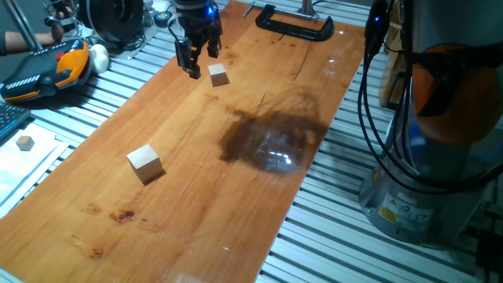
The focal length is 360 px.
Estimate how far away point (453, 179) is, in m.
0.651
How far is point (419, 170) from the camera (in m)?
0.661
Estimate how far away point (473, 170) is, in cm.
66.6
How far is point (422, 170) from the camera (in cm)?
65.8
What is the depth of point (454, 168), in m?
0.649
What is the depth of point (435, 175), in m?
0.652
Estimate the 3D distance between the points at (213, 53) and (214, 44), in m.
0.029
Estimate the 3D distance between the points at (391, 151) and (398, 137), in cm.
3.0
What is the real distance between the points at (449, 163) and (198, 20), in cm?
54.5
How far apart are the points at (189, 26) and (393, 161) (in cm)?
48.2
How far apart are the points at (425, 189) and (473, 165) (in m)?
0.097
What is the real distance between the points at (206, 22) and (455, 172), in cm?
55.1
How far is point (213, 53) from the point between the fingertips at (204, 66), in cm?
4.3
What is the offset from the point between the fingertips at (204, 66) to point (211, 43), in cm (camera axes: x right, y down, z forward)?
1.7, -5.3, -0.1
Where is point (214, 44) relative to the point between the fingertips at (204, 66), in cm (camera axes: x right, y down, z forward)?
2.4, -5.0, -0.4
